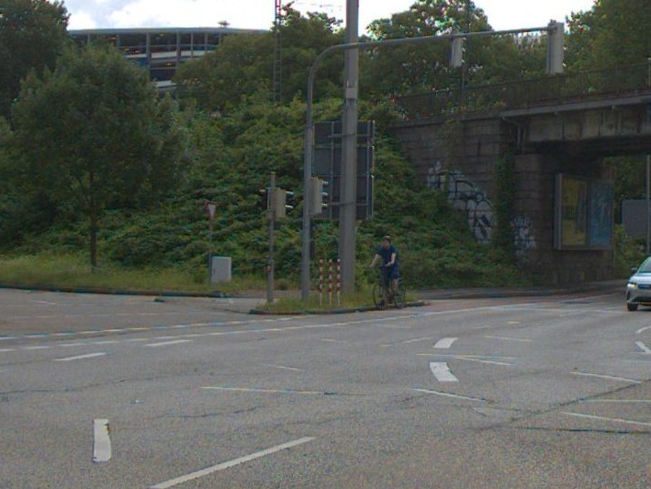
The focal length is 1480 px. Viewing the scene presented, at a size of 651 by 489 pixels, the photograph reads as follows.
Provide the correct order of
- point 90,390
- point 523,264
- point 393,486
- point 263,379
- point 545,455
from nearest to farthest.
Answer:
point 393,486 → point 545,455 → point 90,390 → point 263,379 → point 523,264

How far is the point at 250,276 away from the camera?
182 feet

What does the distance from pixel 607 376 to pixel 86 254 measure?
47992 mm

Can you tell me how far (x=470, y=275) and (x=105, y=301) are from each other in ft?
44.8

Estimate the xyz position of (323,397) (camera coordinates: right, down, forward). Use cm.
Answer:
(-2, 188, 1923)

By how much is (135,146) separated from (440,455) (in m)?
44.8

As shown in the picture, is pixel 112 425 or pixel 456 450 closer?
pixel 456 450

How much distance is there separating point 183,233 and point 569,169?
1718 centimetres

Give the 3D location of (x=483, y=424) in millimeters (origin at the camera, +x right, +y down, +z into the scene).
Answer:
(1657, 1786, 15491)

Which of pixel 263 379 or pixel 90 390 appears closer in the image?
pixel 90 390

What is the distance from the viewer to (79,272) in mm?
67295

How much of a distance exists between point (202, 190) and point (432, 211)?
12030 millimetres

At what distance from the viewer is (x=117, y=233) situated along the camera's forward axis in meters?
67.9

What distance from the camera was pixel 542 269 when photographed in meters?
57.0

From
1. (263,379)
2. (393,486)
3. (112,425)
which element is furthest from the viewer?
(263,379)

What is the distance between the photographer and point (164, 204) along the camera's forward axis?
192ft

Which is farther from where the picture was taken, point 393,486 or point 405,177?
point 405,177

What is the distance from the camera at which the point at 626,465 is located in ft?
38.3

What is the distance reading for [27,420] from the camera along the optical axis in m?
17.1

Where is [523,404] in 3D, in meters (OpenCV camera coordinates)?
(2.37, 1.83, 17.65)

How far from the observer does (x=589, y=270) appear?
206 ft

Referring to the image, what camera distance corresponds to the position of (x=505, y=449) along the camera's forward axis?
12913 mm

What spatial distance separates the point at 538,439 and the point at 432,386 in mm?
6974
